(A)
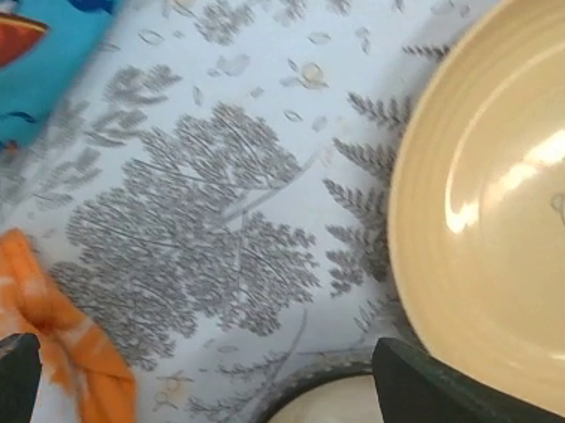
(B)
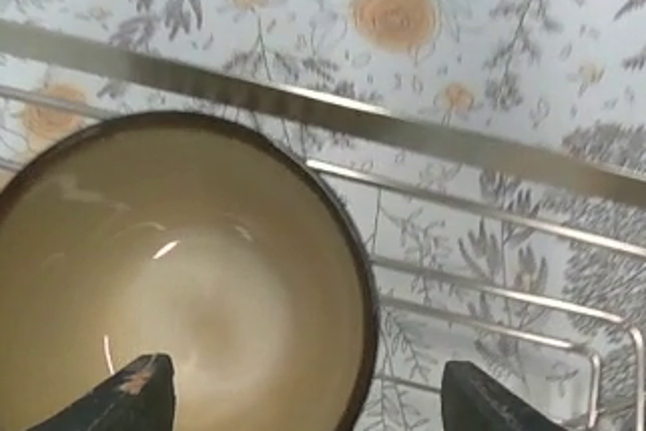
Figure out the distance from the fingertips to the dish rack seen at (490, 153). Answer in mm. Distance is 95 millimetres.
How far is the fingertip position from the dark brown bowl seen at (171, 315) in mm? Approximately 80 millimetres.
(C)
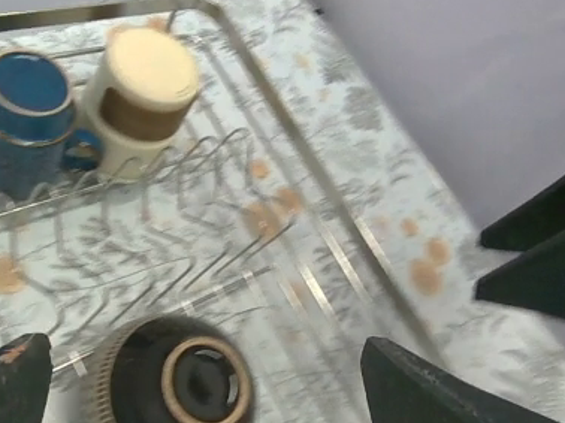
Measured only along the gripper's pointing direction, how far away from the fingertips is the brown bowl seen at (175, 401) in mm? It's 70 millimetres.
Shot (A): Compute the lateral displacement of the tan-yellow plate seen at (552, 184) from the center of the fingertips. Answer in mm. 147 millimetres to the right, approximately.
